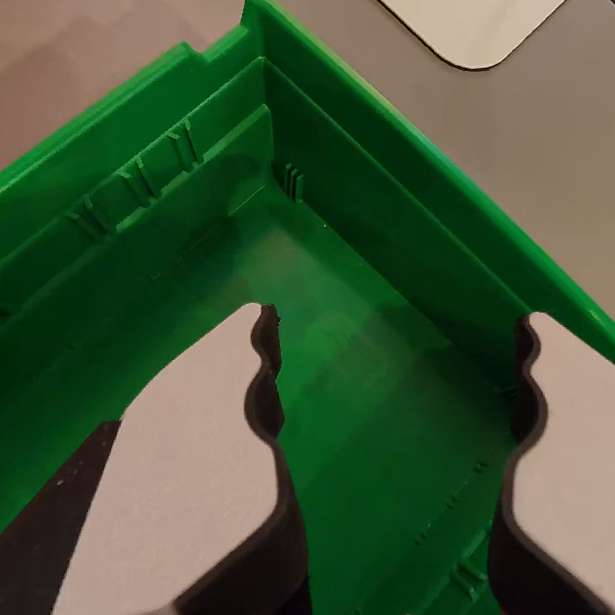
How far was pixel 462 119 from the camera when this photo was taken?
30.6 cm

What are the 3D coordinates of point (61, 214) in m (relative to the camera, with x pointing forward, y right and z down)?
(0.207, -0.082, -0.030)

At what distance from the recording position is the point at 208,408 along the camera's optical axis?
0.309 feet

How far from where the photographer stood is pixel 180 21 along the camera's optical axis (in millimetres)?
318

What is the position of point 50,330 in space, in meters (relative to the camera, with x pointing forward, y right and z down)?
(0.246, -0.104, 0.012)

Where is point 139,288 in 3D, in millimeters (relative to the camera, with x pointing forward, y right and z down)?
(273, -75, -6)

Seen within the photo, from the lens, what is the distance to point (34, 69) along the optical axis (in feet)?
1.015

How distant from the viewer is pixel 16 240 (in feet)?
0.656

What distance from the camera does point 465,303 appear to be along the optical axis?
0.766 feet

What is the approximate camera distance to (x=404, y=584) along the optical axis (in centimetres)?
22.4

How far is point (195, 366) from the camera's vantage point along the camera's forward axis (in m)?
0.106

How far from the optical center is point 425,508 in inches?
9.80
